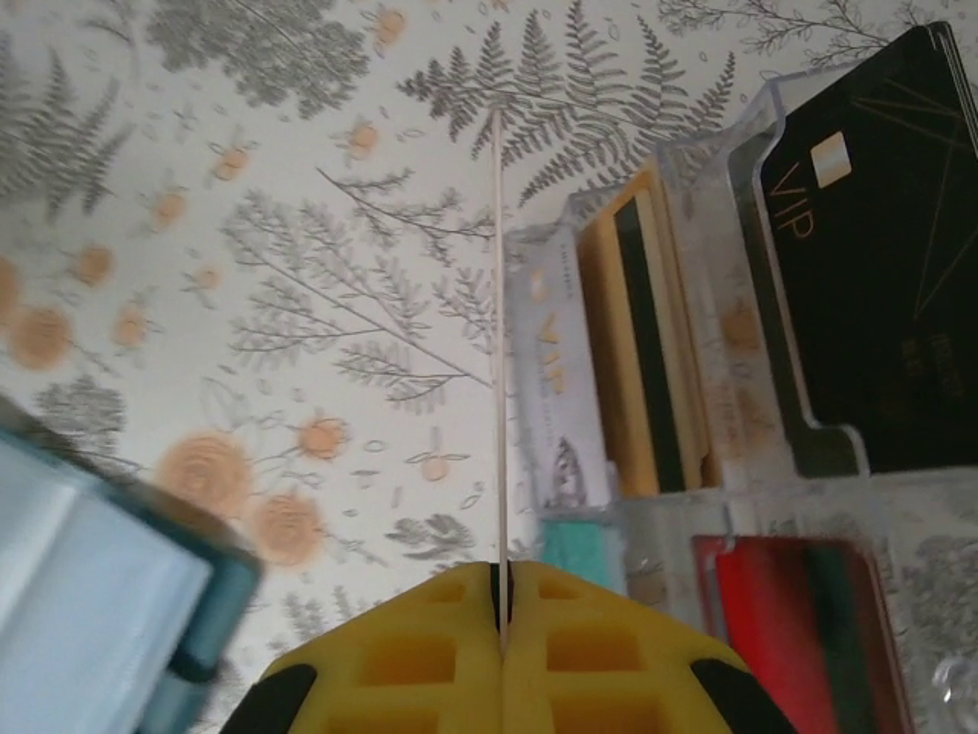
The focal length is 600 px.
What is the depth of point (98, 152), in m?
0.281
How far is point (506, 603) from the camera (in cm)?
7.4
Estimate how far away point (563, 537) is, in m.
0.195
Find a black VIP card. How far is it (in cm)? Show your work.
Location: (871, 168)
Opposite edges: (868, 60), (868, 459)
Apparent size = 459 - 60 = 399 px
True size: about 8.9 cm
Depth = focal length * true size / apparent size = 600 * 8.9 / 399 = 13.4 cm
